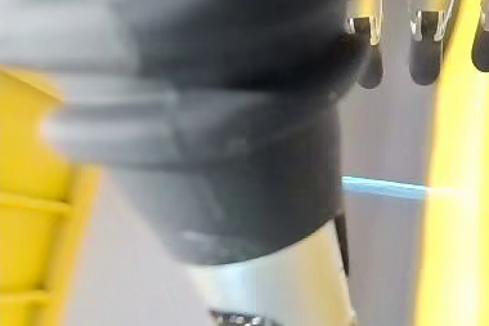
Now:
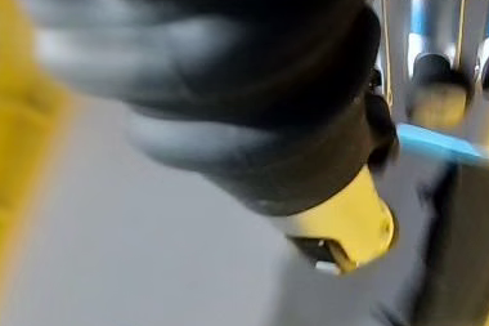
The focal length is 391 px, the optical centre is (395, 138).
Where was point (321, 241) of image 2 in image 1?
on the gripper
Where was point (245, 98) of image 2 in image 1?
on the gripper
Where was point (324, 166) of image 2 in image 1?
on the gripper
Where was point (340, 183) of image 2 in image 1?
on the gripper
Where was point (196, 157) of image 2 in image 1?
on the gripper
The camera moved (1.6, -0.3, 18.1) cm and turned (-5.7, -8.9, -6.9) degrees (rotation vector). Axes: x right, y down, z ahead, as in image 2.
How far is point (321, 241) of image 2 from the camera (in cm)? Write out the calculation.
In image 1: it moves with the camera, so can't triangulate
Estimated depth ≈ 11.5 cm
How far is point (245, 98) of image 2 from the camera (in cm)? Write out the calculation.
In image 1: it moves with the camera, so can't triangulate
Estimated depth ≈ 6.5 cm
